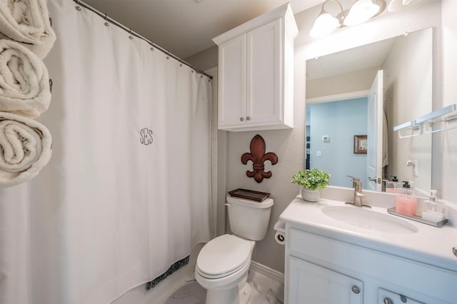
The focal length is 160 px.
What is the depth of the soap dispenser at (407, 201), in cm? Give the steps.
Opposite edges: (407, 181), (405, 215)
Actual size ≈ 19.7 cm
Size in the image = √((407 − 405)² + (215 − 181)²) = 34 px
Distance = focal length × actual size / size in the image = 160 × 19.7 / 34 = 92.7 cm
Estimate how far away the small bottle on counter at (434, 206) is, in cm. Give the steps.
Opposite edges: (433, 189), (433, 222)
Actual size ≈ 17.1 cm
Size in the image = 222 − 189 = 33 px
Distance = focal length × actual size / size in the image = 160 × 17.1 / 33 = 82.9 cm
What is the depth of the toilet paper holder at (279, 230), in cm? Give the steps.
Opposite edges: (279, 219), (280, 244)
Actual size ≈ 16.2 cm
Size in the image = √((280 − 279)² + (244 − 219)²) = 25 px
Distance = focal length × actual size / size in the image = 160 × 16.2 / 25 = 103.7 cm
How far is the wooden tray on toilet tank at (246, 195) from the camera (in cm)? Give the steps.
Opposite edges: (228, 191), (268, 198)
Actual size ≈ 36.4 cm
Size in the image = √((268 − 228)² + (198 − 191)²) = 41 px
Distance = focal length × actual size / size in the image = 160 × 36.4 / 41 = 142.0 cm
